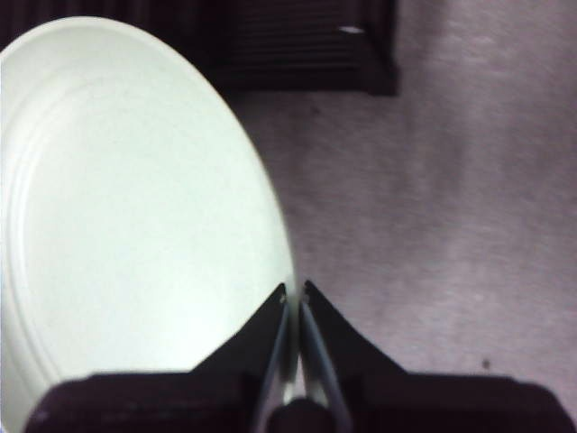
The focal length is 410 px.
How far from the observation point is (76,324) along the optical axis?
0.190 meters

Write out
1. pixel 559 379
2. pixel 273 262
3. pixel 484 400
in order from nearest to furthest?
pixel 484 400
pixel 273 262
pixel 559 379

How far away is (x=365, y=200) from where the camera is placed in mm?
238

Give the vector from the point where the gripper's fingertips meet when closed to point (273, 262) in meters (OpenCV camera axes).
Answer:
(-0.008, -0.009, 0.009)

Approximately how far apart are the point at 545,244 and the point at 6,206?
264mm

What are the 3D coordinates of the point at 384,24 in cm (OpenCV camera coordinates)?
(4.2, -9.0, 19.2)

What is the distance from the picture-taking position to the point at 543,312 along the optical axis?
201 millimetres

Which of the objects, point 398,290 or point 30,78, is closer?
point 30,78

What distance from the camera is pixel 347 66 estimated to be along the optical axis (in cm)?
22.1

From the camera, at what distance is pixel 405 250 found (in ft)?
0.748

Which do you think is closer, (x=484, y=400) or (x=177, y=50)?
(x=484, y=400)

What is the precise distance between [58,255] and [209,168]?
95mm

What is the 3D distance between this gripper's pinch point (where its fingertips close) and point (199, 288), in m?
0.047

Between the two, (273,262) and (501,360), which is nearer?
(273,262)

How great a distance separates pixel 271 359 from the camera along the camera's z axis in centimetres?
8.5

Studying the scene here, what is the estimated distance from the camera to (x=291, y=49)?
251mm

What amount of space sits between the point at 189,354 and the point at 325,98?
0.165 m

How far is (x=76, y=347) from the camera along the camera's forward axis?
0.191 m

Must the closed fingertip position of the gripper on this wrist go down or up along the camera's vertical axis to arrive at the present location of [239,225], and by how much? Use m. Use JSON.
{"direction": "up", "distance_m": 0.022}

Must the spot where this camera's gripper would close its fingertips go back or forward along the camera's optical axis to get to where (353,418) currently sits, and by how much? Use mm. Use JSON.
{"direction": "back", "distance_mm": 69}

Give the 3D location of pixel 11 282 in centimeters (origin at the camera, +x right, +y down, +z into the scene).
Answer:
(-14.1, 3.4, 20.2)

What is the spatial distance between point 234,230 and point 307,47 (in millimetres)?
147

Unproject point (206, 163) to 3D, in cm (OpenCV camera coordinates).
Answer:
(-3.4, -1.9, 15.4)

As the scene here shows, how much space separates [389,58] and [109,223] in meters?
0.150

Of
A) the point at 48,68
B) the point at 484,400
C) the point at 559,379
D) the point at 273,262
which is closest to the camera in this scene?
the point at 484,400

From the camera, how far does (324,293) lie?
0.247 m

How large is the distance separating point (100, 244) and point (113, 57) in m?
0.079
